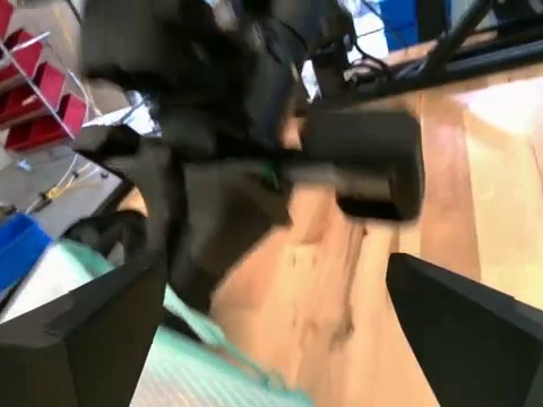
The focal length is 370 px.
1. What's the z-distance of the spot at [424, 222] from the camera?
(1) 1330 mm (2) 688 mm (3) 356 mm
(3)
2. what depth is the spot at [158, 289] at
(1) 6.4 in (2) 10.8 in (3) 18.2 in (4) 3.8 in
(4)
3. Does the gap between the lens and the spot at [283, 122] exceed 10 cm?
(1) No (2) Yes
(2)
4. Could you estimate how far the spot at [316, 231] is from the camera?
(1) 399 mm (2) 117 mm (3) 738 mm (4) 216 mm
(1)
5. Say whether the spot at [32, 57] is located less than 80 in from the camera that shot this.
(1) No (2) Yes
(1)
